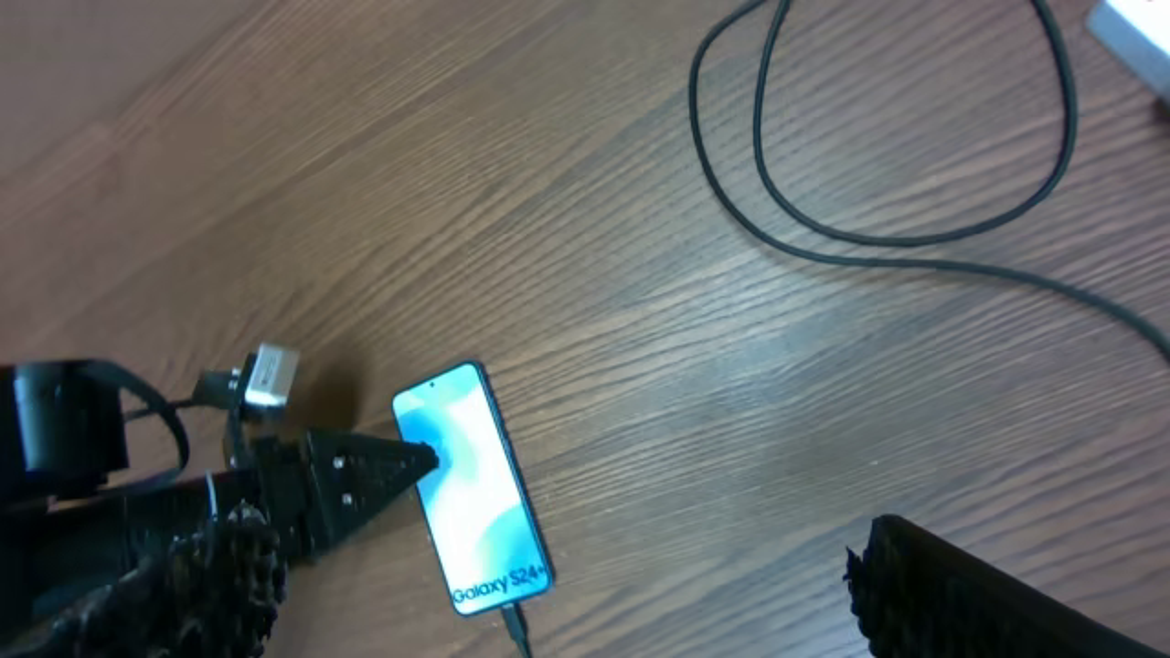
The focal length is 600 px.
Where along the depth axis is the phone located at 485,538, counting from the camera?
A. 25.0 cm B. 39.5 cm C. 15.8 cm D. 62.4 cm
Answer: B. 39.5 cm
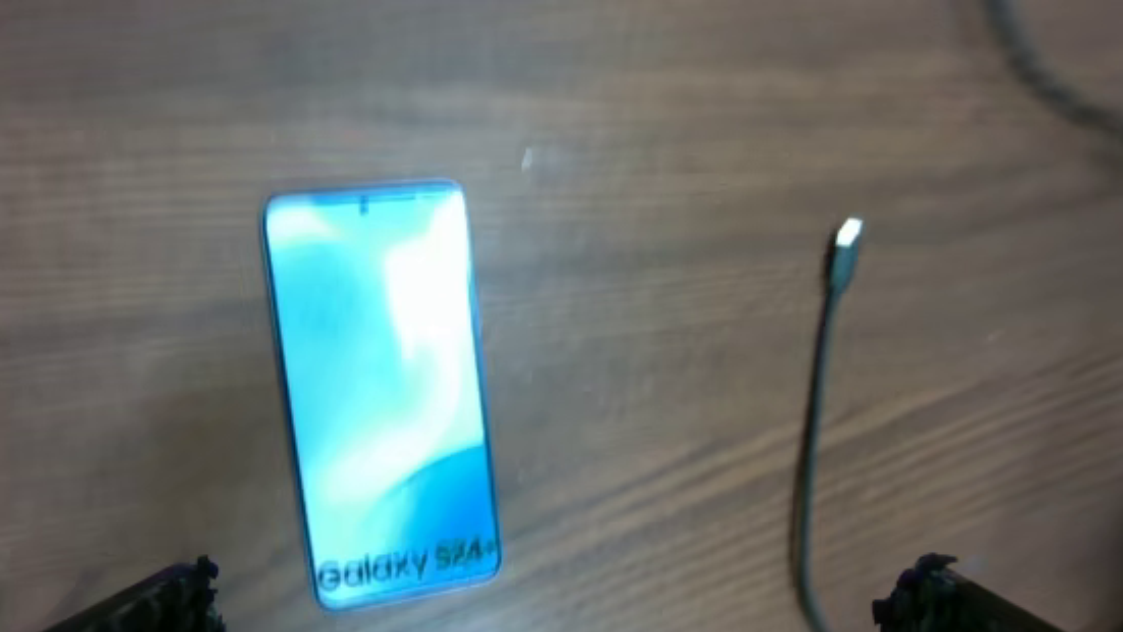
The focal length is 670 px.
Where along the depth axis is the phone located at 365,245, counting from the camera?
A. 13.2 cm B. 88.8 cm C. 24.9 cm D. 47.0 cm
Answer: C. 24.9 cm
